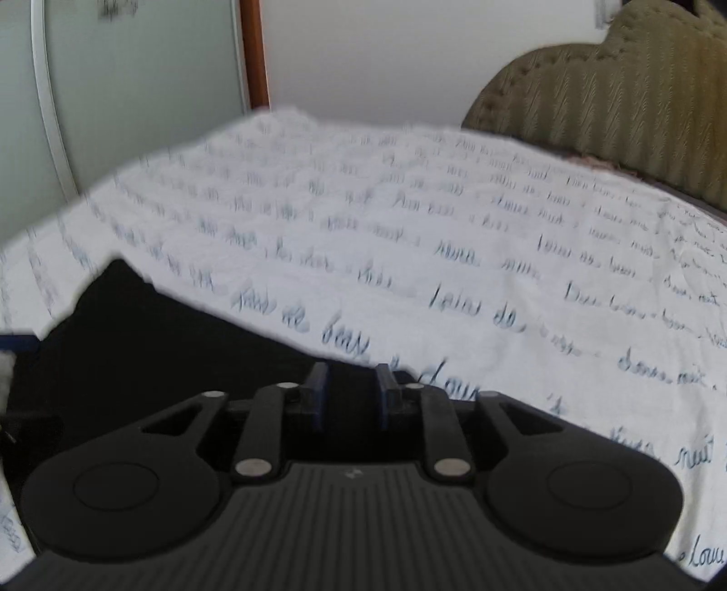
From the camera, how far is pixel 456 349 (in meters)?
0.201

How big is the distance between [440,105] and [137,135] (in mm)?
901

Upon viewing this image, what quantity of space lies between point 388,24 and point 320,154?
25.74 inches

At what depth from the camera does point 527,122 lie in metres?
0.701

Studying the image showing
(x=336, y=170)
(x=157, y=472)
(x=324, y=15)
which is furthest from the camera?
(x=324, y=15)

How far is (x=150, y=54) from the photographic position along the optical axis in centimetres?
69.1

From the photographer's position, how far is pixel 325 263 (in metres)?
0.280

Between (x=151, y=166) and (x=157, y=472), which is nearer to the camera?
(x=157, y=472)

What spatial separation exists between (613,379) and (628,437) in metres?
0.042

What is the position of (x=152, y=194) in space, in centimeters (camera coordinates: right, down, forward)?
(-32.5, -15.5, 44.5)

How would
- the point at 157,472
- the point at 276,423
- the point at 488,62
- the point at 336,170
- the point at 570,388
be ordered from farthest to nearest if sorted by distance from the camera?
the point at 488,62 > the point at 336,170 > the point at 570,388 > the point at 276,423 > the point at 157,472

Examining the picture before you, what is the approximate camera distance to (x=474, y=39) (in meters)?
0.677

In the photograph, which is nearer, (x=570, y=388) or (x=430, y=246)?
(x=570, y=388)

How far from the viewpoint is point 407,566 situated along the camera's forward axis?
33 millimetres

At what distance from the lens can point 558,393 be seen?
0.549 feet

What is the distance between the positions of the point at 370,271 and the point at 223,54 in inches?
47.29

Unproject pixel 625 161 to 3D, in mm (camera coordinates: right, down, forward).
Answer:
(659, -328, 603)

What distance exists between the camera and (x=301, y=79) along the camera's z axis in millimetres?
1030

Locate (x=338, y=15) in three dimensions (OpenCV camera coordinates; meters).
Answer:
(-0.069, -0.888, 0.818)

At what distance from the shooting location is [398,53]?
81.4cm

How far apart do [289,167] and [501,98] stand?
60.8 cm

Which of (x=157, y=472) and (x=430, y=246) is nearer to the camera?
(x=157, y=472)

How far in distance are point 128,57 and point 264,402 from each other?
1.117 meters
